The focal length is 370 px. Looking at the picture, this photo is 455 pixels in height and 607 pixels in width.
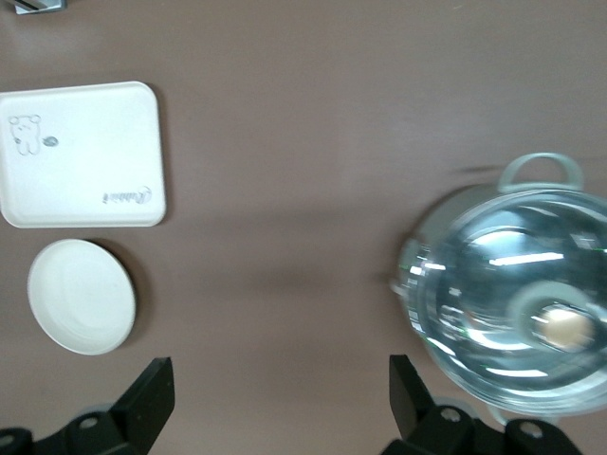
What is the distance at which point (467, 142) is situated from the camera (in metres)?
0.482

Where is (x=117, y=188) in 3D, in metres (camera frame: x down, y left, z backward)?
(-0.066, 0.304, -0.587)

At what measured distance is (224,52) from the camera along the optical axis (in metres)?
0.522

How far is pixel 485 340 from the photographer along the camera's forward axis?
43.2 centimetres

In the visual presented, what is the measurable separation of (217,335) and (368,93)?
0.436 m

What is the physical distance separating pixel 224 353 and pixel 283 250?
0.204 m

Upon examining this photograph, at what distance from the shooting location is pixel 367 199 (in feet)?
1.701

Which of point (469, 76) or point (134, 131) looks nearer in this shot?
point (469, 76)

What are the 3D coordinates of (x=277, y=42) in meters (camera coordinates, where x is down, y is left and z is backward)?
(-0.259, 0.040, -0.506)

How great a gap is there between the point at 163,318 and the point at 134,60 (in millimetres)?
410

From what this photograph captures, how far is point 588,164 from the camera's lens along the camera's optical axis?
459 mm

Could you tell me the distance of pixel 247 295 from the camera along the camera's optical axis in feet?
1.895

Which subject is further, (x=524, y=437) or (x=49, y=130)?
(x=49, y=130)

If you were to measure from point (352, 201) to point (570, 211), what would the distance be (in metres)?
0.256

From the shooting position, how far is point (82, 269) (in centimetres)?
62.3

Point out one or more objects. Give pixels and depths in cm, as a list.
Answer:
- plate (82, 296): 63.2 cm
- pot (513, 322): 34.5 cm
- tray (82, 153): 58.8 cm

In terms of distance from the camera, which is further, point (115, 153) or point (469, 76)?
point (115, 153)

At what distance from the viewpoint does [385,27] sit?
478 millimetres
